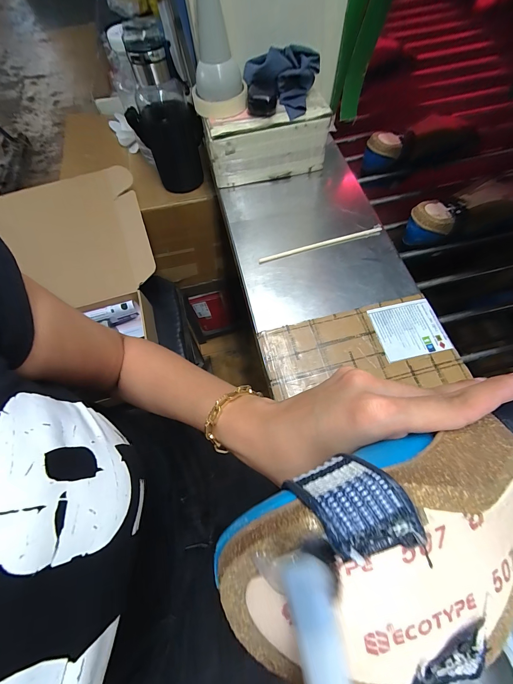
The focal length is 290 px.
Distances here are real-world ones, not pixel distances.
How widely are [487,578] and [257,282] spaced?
1.192 ft

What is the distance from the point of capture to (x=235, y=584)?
107mm

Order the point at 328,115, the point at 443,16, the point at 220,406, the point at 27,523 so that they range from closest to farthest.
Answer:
1. the point at 27,523
2. the point at 220,406
3. the point at 328,115
4. the point at 443,16

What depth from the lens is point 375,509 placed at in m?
0.105

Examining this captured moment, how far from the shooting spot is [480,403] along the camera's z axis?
144mm

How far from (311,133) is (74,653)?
0.609 metres

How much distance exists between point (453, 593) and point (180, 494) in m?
0.301

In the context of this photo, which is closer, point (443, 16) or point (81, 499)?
point (81, 499)

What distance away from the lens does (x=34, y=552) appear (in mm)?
142

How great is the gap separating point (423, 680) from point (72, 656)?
0.168m

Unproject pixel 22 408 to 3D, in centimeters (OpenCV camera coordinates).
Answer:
(-12.3, 3.5, 15.2)

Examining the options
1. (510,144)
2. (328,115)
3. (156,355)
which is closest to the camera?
(156,355)

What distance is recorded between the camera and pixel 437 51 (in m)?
0.732

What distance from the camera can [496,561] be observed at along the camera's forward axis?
0.395ft

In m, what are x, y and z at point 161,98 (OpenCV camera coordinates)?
(-0.168, -0.430, 0.508)

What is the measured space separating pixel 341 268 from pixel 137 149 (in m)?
0.616

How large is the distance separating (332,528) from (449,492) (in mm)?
49

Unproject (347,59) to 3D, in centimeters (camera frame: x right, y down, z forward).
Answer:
(15.8, -49.1, 50.0)

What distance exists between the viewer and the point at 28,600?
0.137 meters

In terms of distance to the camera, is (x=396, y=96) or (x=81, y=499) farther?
(x=396, y=96)

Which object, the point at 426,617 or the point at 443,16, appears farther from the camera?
the point at 443,16

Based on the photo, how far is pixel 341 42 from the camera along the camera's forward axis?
0.476 m

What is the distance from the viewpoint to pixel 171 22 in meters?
0.780
